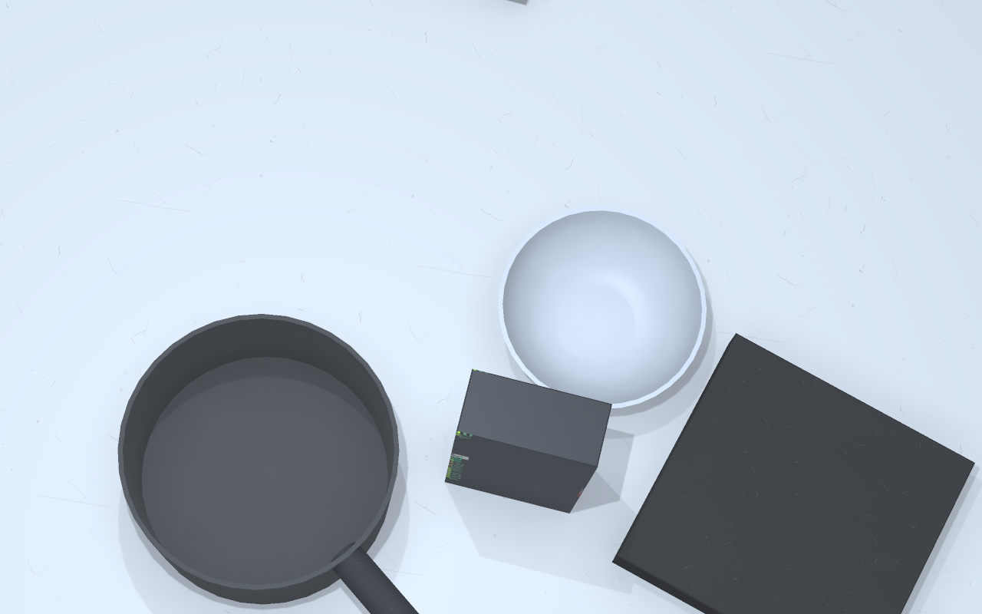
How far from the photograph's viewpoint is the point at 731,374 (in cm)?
138.0

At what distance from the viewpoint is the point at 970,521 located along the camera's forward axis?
4.580 ft

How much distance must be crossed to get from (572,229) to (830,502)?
24.4cm

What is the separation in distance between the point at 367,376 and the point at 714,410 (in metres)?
0.232

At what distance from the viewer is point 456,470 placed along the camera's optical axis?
1.333 metres

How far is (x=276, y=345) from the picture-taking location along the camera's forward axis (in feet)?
4.470

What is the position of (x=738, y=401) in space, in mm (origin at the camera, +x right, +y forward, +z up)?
(161, 1376, -61)

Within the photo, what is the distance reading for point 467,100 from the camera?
1.449m

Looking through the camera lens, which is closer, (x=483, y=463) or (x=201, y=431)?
(x=483, y=463)

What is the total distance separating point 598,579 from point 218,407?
0.272m

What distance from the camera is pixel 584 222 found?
1.396 m

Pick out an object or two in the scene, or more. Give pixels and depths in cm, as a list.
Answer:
- box [527, 441]: 122.1 cm

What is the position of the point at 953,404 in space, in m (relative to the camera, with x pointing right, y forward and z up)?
(0.309, 1.415, -0.065)

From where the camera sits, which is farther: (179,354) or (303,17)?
(303,17)

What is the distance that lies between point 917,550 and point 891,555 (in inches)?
0.70

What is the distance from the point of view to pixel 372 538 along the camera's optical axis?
1326mm

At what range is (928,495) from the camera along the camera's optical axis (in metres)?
1.367
